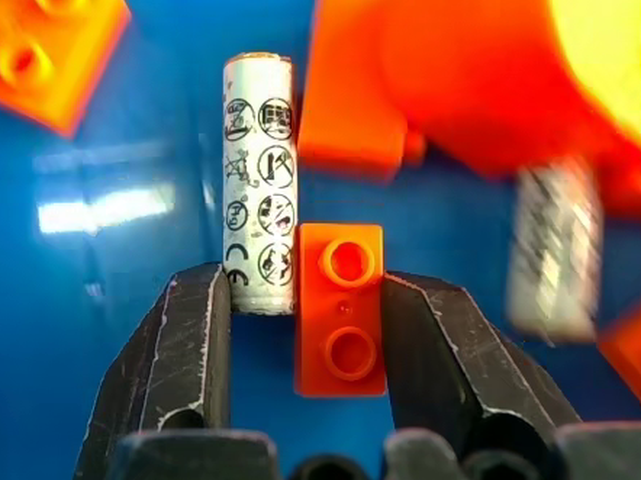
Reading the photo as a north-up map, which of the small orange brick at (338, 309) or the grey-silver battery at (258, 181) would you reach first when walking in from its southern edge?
the small orange brick
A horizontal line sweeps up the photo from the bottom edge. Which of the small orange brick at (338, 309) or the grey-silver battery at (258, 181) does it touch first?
the small orange brick
